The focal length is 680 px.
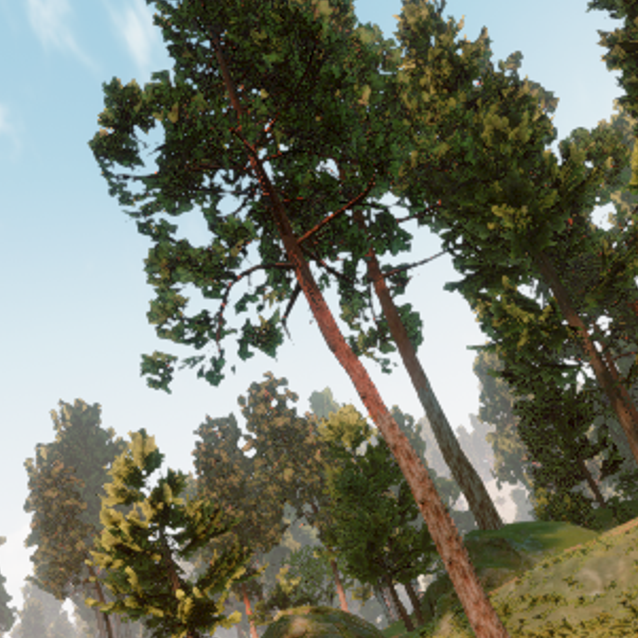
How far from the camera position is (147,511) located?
1403 inches

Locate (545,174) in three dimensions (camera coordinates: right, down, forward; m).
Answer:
(18.47, -11.55, 54.45)

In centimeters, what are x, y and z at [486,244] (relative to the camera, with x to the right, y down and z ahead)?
(1399, -604, 5565)

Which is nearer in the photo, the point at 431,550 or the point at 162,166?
the point at 162,166

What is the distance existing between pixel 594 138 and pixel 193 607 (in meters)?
51.5

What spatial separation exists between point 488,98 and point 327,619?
45.5 metres

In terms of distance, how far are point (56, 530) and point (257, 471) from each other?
70.3 ft

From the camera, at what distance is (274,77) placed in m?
41.2

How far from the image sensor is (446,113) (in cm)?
5843

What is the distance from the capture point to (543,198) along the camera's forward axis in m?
49.3

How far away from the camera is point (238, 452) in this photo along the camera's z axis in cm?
7913

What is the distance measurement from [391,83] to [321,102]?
16736 millimetres

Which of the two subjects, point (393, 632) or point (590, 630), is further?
point (393, 632)

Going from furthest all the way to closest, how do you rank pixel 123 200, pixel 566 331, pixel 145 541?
1. pixel 566 331
2. pixel 123 200
3. pixel 145 541

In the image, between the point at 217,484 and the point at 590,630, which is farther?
the point at 217,484

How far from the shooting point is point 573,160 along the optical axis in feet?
166

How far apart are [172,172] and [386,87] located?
26151 millimetres

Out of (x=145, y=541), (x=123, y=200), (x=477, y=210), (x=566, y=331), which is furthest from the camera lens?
(x=477, y=210)

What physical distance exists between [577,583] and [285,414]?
46.5 m

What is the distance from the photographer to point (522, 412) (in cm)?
6136

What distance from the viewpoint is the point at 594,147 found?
198 ft

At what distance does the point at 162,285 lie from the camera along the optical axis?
113ft

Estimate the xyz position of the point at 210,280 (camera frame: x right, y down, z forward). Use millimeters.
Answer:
(-5054, -1747, 33435)
